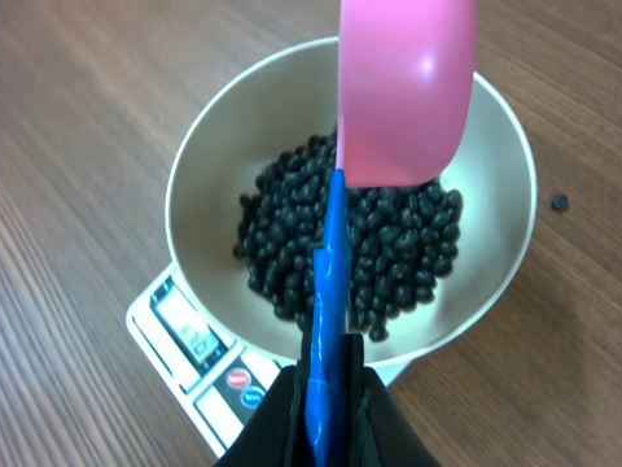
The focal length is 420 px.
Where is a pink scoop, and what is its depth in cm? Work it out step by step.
Pixel: (407, 38)
Opposite edges: (339, 92), (470, 94)
Apparent size = sqrt((470 - 339)**2 + (94 - 92)**2) = 131 px
Real size ~ 3.9 cm
Depth = focal length * real size / apparent size = 420 * 3.9 / 131 = 12.5 cm
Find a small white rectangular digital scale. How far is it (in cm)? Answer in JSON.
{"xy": [218, 375], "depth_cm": 25.2}
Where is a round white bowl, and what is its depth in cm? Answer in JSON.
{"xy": [272, 108], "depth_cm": 24.2}
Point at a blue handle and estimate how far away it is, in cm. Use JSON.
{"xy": [327, 362], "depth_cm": 8.3}
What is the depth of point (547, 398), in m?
0.236
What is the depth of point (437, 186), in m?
0.242
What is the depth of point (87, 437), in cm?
27.0
